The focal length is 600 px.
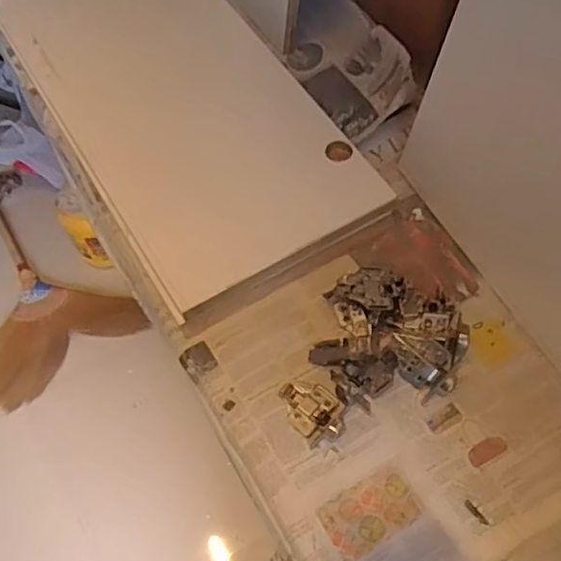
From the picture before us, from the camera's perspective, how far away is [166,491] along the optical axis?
1.678m

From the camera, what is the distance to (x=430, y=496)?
0.588 metres

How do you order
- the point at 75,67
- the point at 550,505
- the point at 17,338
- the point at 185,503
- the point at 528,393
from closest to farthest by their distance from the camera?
1. the point at 550,505
2. the point at 528,393
3. the point at 75,67
4. the point at 17,338
5. the point at 185,503

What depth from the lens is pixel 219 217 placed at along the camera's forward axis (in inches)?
36.94

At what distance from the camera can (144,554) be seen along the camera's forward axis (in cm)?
169.9

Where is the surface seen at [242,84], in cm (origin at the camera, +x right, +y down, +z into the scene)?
(-5.4, -26.2, 90.1)

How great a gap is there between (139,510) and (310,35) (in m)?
1.334

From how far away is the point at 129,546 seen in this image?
167.8cm

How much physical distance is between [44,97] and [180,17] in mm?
219

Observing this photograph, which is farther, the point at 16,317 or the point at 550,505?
the point at 16,317

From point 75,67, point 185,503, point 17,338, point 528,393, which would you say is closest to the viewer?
point 528,393

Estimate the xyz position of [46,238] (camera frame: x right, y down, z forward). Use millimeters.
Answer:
(-665, -100, 1756)

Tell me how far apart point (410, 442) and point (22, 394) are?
120.9cm

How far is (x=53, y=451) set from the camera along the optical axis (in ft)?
5.151

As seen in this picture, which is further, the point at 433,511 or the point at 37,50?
the point at 37,50

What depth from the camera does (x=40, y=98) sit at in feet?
2.946

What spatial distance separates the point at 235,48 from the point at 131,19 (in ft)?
0.483

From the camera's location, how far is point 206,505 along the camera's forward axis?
1.702 meters

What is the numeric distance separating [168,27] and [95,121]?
168 mm

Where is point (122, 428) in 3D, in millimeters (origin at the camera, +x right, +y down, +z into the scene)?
(-427, 410, 1578)

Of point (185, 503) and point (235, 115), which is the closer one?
point (235, 115)

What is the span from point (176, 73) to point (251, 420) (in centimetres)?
51.3

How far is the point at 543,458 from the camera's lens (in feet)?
1.975
